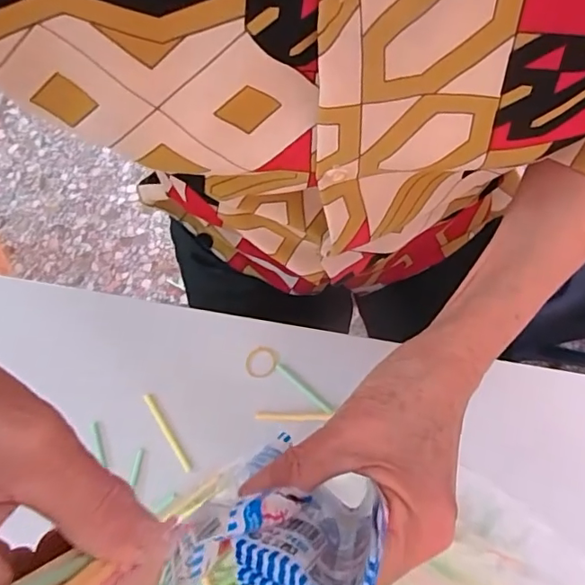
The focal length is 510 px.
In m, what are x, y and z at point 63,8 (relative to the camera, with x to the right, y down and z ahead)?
(-0.087, -0.109, 0.194)

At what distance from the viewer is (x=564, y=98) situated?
198 mm

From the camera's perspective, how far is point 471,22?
18.4 cm

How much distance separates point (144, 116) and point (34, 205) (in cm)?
101.7

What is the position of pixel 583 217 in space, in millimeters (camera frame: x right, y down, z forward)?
(156, -40, 257)

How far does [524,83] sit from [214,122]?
0.14 meters

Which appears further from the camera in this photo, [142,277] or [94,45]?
[142,277]

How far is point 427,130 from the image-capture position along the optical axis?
228mm

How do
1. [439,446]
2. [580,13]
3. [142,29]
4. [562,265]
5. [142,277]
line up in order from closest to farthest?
[580,13]
[142,29]
[439,446]
[562,265]
[142,277]

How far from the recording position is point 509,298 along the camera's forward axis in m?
0.25

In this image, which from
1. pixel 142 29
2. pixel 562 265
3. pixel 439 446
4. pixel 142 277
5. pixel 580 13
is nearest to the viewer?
pixel 580 13

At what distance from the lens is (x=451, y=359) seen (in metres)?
0.24

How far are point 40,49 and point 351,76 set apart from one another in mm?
128

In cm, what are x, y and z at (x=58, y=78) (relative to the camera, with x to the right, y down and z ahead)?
(-10.1, -9.4, 22.3)

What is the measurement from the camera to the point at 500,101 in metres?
0.21

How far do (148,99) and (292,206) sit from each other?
0.12 m

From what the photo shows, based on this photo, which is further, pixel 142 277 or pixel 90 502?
pixel 142 277

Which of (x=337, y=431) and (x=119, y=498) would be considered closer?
(x=119, y=498)

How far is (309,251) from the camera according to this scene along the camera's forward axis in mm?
349

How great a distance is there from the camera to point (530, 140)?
0.22 metres

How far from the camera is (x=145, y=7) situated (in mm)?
194

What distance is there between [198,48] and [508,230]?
18.8 centimetres
